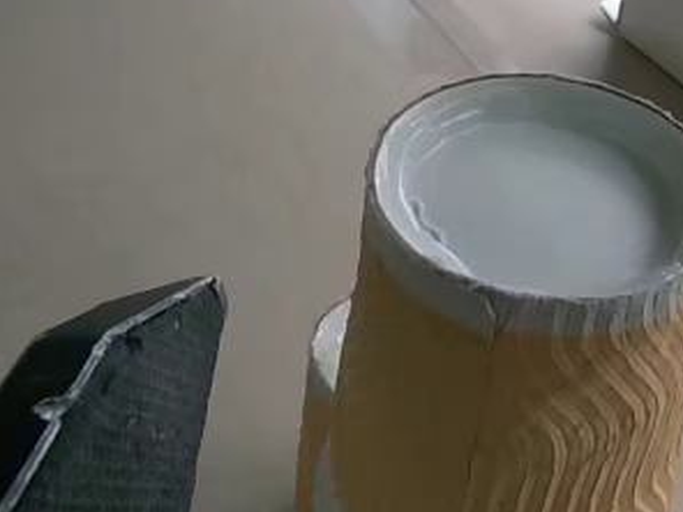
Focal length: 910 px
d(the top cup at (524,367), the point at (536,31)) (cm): 41.0
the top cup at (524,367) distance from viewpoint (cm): 11.3
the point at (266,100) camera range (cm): 43.8
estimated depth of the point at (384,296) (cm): 12.3
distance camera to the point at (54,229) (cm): 37.3
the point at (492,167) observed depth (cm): 13.2
